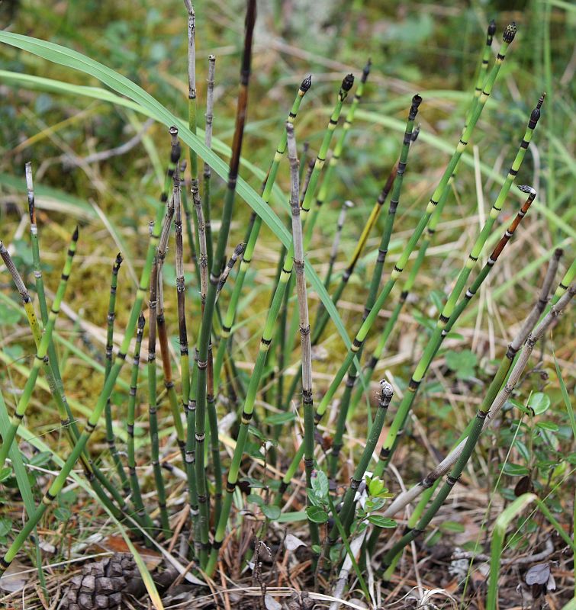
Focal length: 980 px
**Question:** Work out how far the equisetum hyemale stem at (x=304, y=323) is from the camera's viewpoint. Reply in plain English.
**Answer:** Its depth is about 65.4 cm.

**Question:** Depth estimate for the surface at (x=188, y=381), please. Reply in plain English.
**Answer:** I'd say 72.5 cm.

**Question:** How far is the equisetum hyemale stem at (x=304, y=323) from the surface at (x=198, y=425)? Reply in plain English.
**Answer:** That's roughly 11.6 cm.

**Question:** Camera-to-surface at (x=198, y=425) range? Reply in plain English.
**Answer:** The camera is 70.1 cm from the surface at (x=198, y=425).

